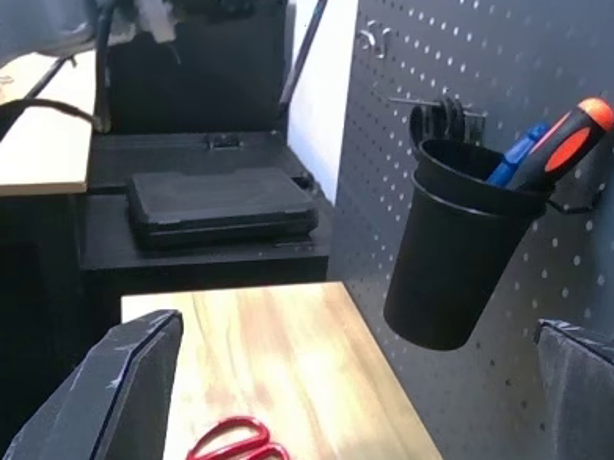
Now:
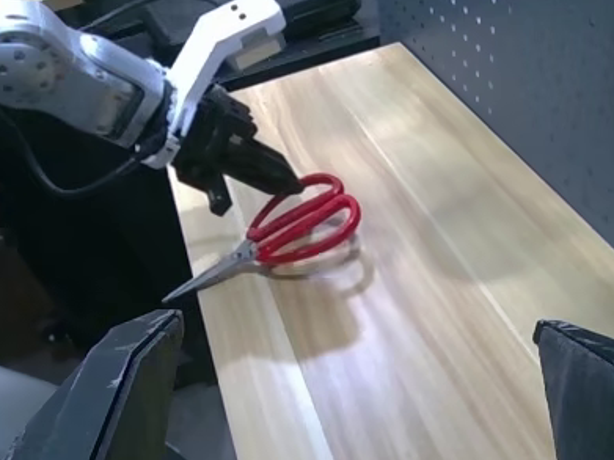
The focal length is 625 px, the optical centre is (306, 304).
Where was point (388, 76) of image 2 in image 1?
[326, 311]
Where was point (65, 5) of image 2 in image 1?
[68, 190]
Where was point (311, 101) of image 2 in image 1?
[259, 318]
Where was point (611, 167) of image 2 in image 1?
[481, 451]
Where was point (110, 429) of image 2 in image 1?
on the gripper
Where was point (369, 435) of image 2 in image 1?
out of view
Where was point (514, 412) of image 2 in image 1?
out of view
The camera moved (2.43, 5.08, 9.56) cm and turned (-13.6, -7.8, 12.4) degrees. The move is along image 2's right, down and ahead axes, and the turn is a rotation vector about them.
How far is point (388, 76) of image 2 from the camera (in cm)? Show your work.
In image 1: (326, 311)
Lens distortion: small
Without the rotation = (326, 311) rotated by (13.6, 7.8, -12.4) degrees = (398, 146)
Shift in y = 146 − 76 = 70 px
Pixels from centre = 146 − 304 = -158 px
Depth = (focal length × move down − pixels from centre × move ahead) / shift = (625 × 5.08 − (-158) × 9.56) / 70 = (3175 − (-1510.48)) / 70 = 4685.48 / 70 = 66.9 cm
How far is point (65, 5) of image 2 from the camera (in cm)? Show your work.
In image 1: (68, 190)
Lens distortion: small
Without the rotation = (68, 190) rotated by (13.6, 7.8, -12.4) degrees = (114, 84)
Shift in y = 84 − 5 = 79 px
Pixels from centre = 84 − 304 = -220 px
Depth = (focal length × move down − pixels from centre × move ahead) / shift = (625 × 5.08 − (-220) × 9.56) / 79 = (3175 − (-2103.2)) / 79 = 5278.2 / 79 = 66.8 cm
